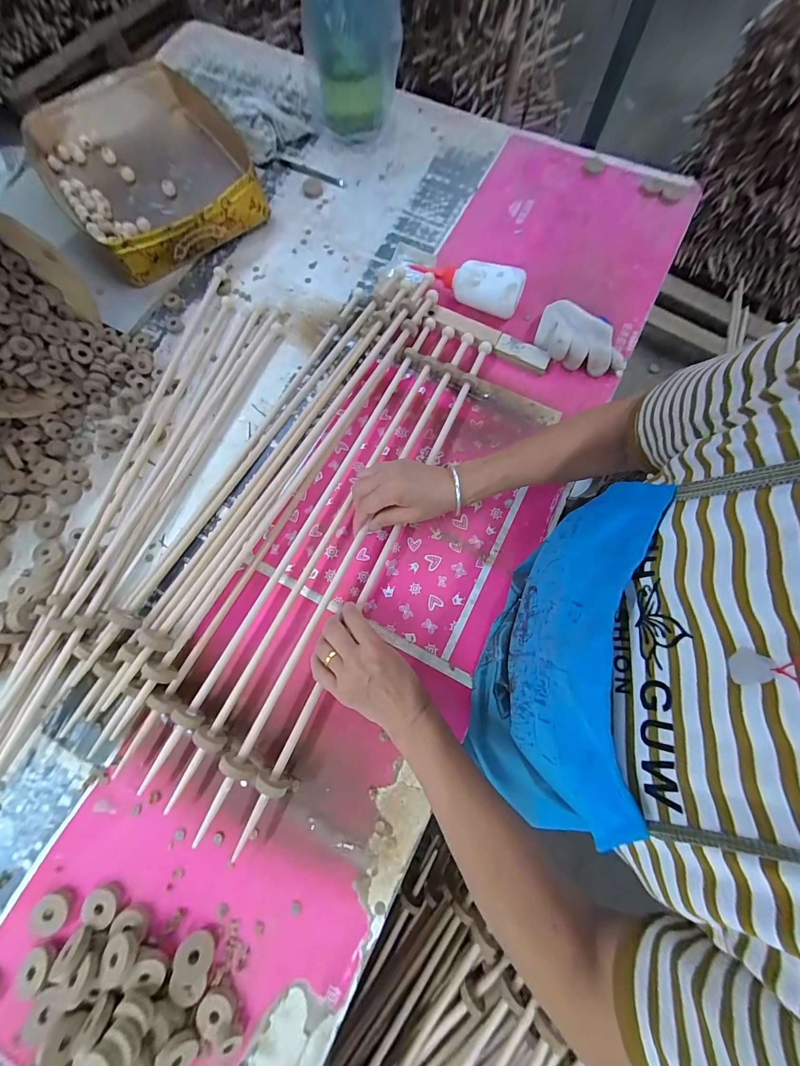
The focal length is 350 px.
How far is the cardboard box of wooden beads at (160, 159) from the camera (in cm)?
61.3
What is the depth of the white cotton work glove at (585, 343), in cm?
52.0
